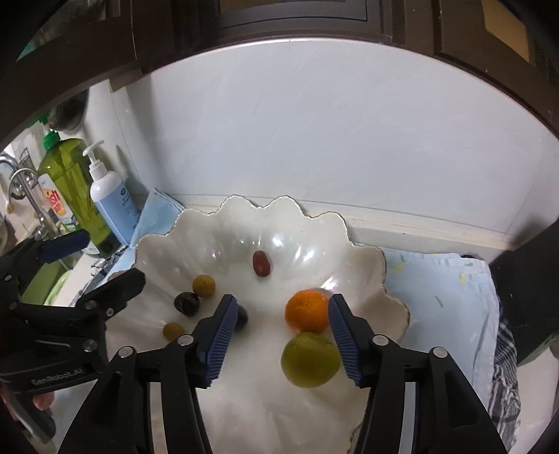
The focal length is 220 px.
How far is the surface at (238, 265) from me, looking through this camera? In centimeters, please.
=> Maybe 25.5 cm.
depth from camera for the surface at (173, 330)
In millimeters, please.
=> Close to 186 mm.
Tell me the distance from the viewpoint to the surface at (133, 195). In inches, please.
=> 12.3 in from the camera.
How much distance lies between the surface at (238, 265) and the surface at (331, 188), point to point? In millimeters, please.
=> My estimate is 142 mm.
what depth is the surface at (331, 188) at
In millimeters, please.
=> The surface at (331, 188) sits about 236 mm away.
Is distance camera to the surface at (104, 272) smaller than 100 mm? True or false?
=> false
